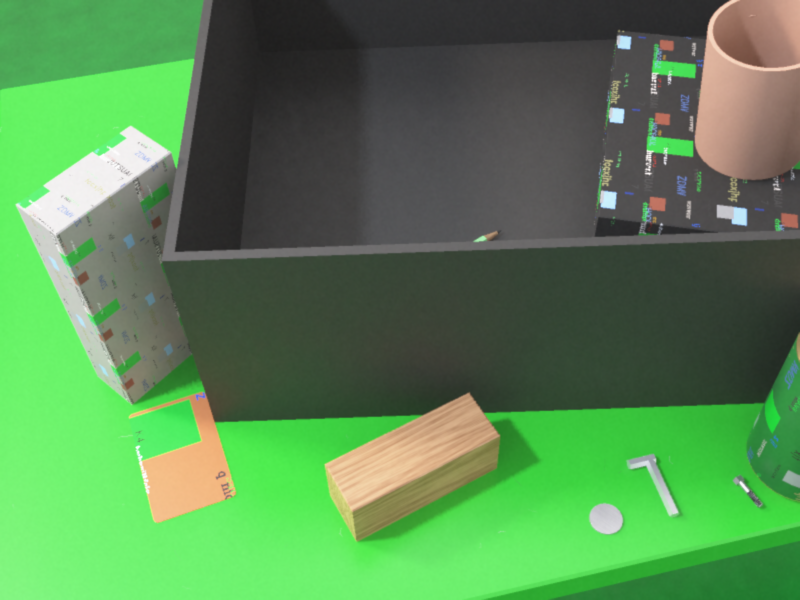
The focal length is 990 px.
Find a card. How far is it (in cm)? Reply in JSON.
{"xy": [181, 457], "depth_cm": 65.8}
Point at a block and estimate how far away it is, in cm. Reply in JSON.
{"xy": [412, 466], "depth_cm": 60.2}
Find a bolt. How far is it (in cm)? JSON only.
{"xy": [747, 490], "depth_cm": 62.9}
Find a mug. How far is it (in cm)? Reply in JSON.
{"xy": [749, 97], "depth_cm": 66.9}
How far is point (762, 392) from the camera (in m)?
0.66
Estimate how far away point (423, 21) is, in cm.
89.3
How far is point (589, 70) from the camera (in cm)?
88.8
